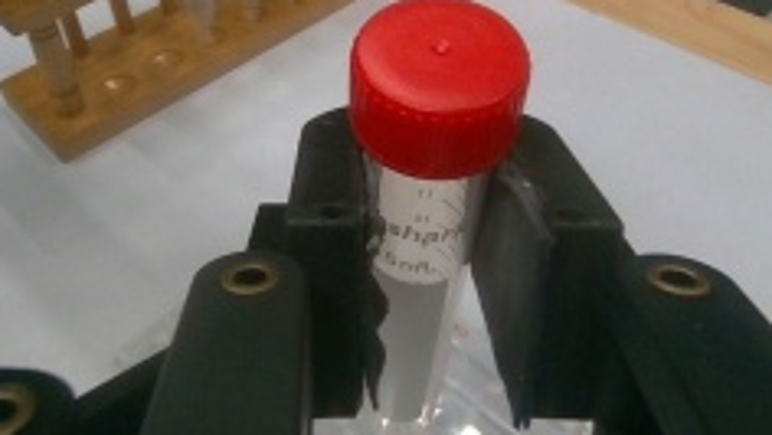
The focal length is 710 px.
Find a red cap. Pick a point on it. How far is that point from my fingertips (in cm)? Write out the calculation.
Where the fingertips would meet: pixel (409, 171), depth ≈ 11.2 cm
Red cap: pixel (443, 60), depth ≈ 6.8 cm
Ahead = object depth - fingertip depth = 6.8 - 11.2 = -4.4 cm
Right of the fingertips ≈ 0.0 cm
Down from the fingertips ≈ -1.3 cm
Straight-line distance = √(ahead² + right² + down²) = √((-4.4)² + 0.0² + (-1.3)²) = 4.6 cm
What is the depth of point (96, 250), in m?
0.32
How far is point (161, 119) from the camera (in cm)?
37.8
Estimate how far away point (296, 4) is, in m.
0.43
